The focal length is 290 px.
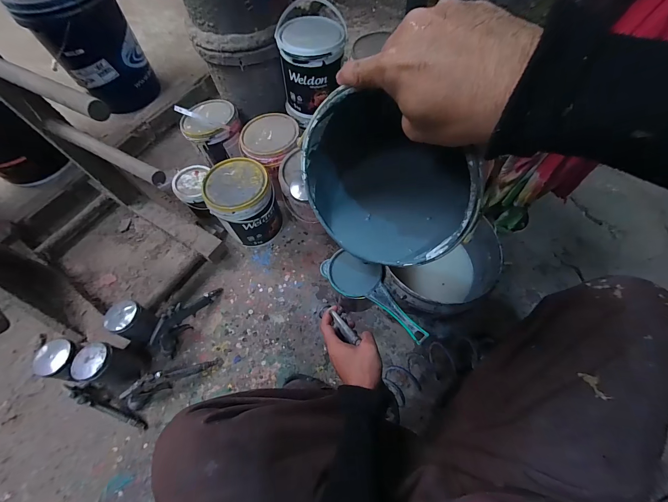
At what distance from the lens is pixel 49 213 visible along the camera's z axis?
99.2 cm

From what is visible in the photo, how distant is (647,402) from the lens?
1.127 ft

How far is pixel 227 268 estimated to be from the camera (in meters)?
0.888

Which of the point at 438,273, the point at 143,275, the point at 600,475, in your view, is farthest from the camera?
the point at 143,275

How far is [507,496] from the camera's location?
12.82 inches

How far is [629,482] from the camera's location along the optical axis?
0.330 meters

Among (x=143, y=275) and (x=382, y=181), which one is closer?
(x=382, y=181)

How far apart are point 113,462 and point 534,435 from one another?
847 millimetres

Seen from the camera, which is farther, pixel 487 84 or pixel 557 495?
pixel 557 495

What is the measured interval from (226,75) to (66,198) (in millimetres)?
724

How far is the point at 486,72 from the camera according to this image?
0.499ft

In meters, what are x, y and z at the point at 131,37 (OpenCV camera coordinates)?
(-0.779, -0.821, 1.108)

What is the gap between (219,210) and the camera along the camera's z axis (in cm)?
74.2

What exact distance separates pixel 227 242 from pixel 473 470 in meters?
0.821

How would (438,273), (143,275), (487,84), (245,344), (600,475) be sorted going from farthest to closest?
(143,275)
(245,344)
(438,273)
(600,475)
(487,84)

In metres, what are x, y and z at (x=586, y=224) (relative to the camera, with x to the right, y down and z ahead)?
(0.795, -0.084, 0.907)

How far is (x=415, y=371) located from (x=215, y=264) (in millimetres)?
654

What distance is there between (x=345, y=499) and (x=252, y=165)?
0.732 meters

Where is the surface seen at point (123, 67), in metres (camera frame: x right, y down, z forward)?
(-0.795, -0.693, 1.088)

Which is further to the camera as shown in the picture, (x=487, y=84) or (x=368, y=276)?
(x=368, y=276)

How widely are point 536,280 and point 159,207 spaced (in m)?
1.181

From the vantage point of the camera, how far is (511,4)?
0.364 metres

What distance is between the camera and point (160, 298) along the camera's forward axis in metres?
0.797
